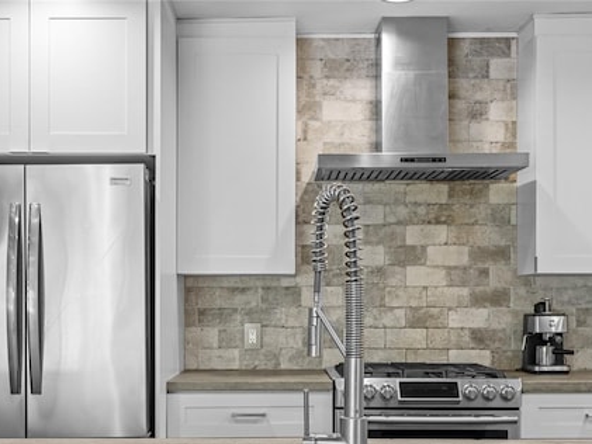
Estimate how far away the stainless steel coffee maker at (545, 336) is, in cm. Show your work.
Edge pixels: (547, 299), (547, 373)
Actual span ≈ 36.1 cm
Span in the image = 373 - 299 = 74 px
Focal length ≈ 740 px
Depth = focal length × actual span / span in the image = 740 × 36.1 / 74 = 361.0 cm
